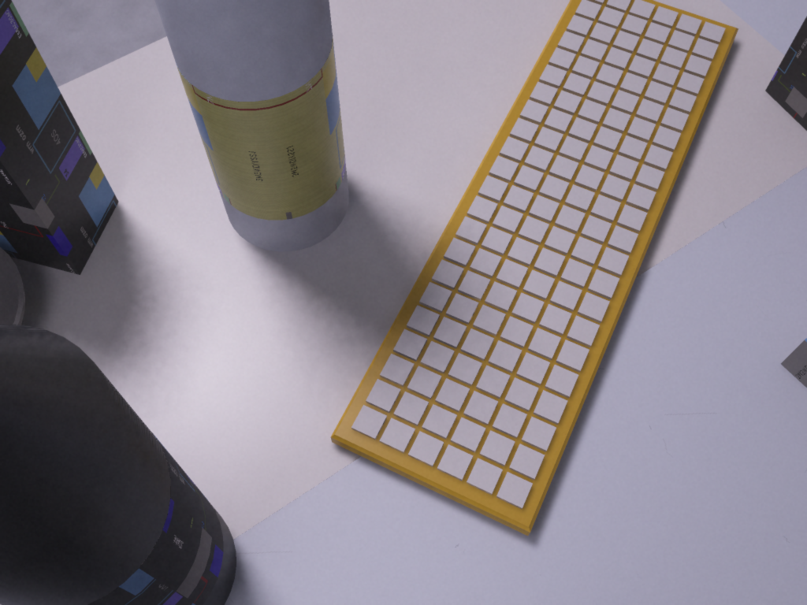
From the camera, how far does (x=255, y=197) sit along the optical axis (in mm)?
529

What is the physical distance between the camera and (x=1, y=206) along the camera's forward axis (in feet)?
1.689

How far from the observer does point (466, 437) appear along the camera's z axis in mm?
507

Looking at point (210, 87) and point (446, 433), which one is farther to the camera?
point (446, 433)

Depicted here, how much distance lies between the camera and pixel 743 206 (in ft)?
1.976

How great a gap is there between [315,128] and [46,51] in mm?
1360

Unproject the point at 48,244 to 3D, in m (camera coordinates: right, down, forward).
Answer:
(-0.229, -0.037, 0.546)

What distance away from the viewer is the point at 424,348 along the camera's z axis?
0.537 metres

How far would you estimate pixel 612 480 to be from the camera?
1.680 ft

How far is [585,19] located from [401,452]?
0.377m

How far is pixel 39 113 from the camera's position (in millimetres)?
487

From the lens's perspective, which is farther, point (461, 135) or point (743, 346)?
point (461, 135)

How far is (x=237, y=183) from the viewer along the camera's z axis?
0.521m

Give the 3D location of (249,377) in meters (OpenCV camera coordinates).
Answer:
(-0.099, 0.048, 0.543)

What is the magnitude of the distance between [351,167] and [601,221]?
0.183 metres

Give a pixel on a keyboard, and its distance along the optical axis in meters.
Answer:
[538, 260], 0.563 meters

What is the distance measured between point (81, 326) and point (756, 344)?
0.443 metres

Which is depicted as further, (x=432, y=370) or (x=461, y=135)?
(x=461, y=135)
